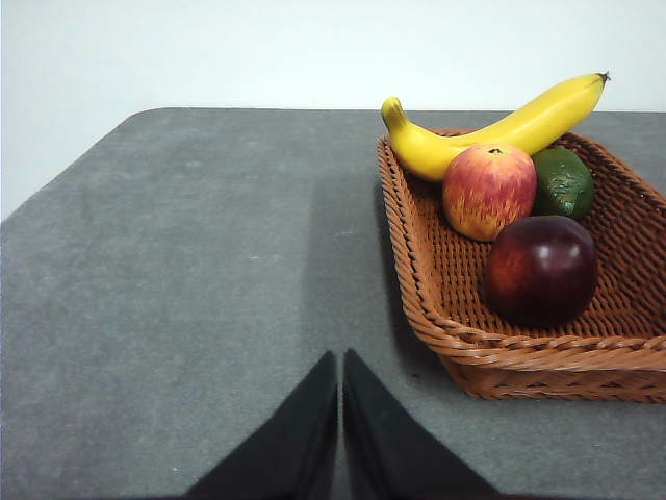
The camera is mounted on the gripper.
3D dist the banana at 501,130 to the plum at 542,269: 17.7 cm
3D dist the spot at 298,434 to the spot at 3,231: 41.5 cm
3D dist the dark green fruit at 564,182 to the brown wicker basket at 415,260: 17.7 cm
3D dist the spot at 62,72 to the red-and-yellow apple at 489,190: 62.4 cm
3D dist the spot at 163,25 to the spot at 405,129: 43.3 cm
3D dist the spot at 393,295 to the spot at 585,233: 12.6 cm
